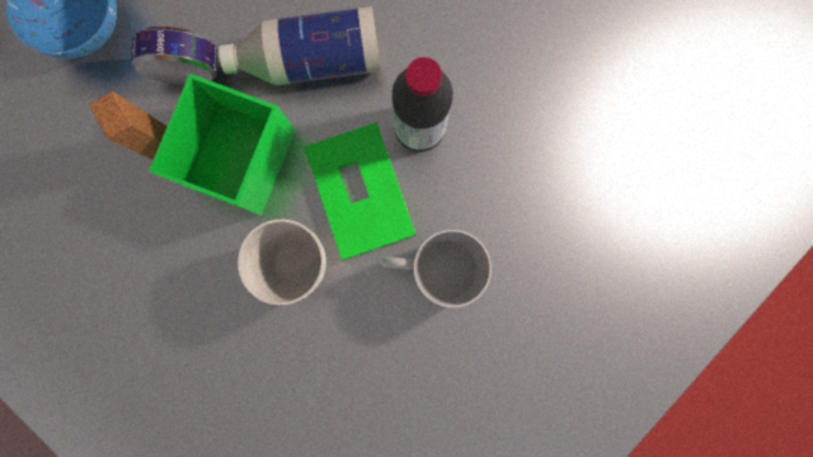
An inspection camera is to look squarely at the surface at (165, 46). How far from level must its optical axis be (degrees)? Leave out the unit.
81

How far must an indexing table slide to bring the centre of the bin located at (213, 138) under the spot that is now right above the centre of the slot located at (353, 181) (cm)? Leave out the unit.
13.3

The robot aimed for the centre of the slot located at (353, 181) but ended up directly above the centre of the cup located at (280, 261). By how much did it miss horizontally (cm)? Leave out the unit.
10.9

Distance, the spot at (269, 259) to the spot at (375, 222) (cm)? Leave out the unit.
12.1

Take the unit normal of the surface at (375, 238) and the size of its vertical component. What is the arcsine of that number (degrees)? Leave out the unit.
90

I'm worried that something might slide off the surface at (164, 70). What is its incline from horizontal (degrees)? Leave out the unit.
90

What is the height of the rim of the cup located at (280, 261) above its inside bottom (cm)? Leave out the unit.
8.8

